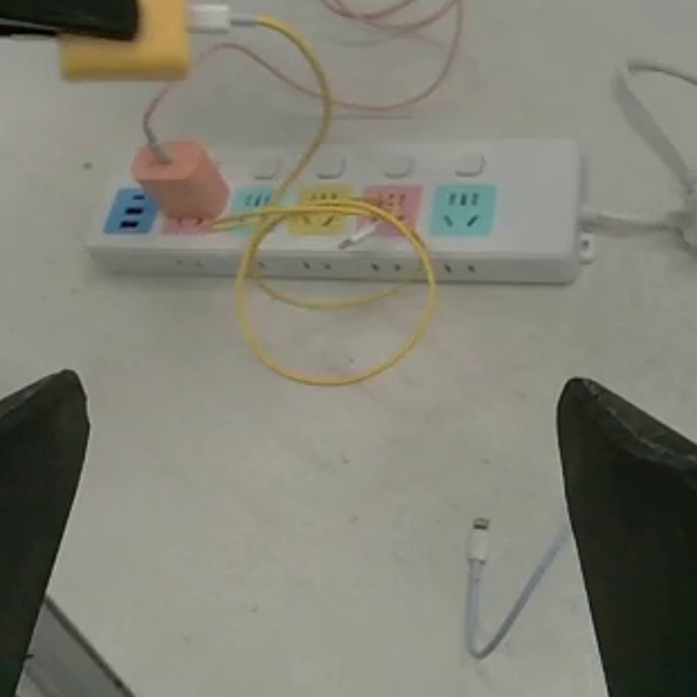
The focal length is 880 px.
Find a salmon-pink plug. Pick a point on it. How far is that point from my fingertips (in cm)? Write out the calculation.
Where the fingertips would meet: pixel (319, 398), depth ≈ 14.9 cm
Salmon-pink plug: pixel (178, 171), depth ≈ 49.7 cm
Ahead = object depth − fingertip depth = 49.7 − 14.9 = 34.8 cm
Right of the fingertips ≈ -9.5 cm
Down from the fingertips ≈ -8.9 cm
Total distance = √(ahead² + right² + down²) = √(34.8² + (-9.5)² + (-8.9)²) = 37.2 cm
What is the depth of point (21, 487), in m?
0.120
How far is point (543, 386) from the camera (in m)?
0.450
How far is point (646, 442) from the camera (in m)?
0.110
